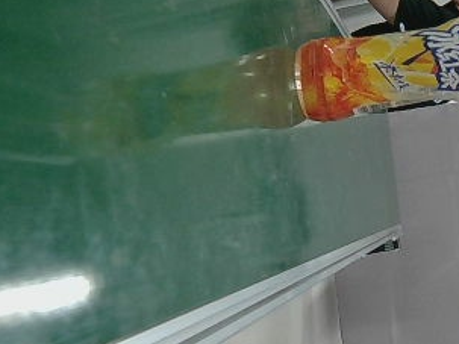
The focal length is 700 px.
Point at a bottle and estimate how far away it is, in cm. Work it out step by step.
Location: (441, 73)
Endpoints: (437, 27), (447, 99)
Span in the image = sqrt((447 - 437)**2 + (99 - 27)**2) = 73 px
Real span ~ 5.6 cm
Depth = focal length * real span / span in the image = 700 * 5.6 / 73 = 53.7 cm
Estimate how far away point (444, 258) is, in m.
1.65
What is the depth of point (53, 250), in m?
0.19
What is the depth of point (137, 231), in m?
0.24
